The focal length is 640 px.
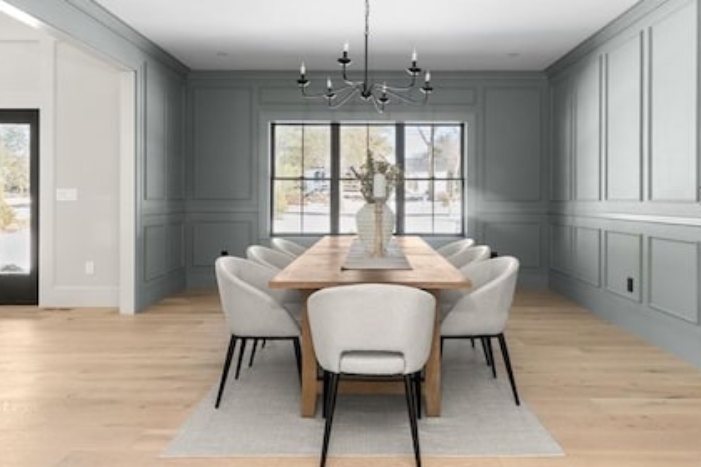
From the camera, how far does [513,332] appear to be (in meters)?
5.33

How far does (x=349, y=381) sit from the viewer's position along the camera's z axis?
11.1ft

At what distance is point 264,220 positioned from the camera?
312 inches

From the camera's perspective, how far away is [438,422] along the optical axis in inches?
127

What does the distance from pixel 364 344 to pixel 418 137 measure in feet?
18.3

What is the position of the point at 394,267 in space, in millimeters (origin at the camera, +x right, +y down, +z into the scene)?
(244, 185, 3528)

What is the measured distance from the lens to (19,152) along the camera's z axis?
6.50 m

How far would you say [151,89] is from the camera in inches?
262

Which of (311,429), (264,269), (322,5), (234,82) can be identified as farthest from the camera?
(234,82)

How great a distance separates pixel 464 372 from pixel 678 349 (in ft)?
5.42

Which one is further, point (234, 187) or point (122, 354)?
point (234, 187)

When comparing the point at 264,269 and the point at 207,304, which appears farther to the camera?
the point at 207,304

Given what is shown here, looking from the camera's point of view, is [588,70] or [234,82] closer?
[588,70]

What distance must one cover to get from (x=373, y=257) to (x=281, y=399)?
3.28 ft

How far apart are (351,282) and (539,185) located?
540 cm

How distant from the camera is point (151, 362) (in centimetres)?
442

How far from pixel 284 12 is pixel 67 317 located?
3.42 m

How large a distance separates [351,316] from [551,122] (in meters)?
5.78

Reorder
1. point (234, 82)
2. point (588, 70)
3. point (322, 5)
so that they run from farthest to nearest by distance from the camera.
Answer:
point (234, 82) > point (588, 70) > point (322, 5)

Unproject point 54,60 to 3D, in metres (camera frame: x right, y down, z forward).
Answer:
(-2.98, -1.74, 6.42)

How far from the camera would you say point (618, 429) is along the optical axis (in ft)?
10.2

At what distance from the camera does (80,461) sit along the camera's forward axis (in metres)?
2.80

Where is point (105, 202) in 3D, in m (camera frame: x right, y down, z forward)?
(-2.47, -0.32, 6.53)
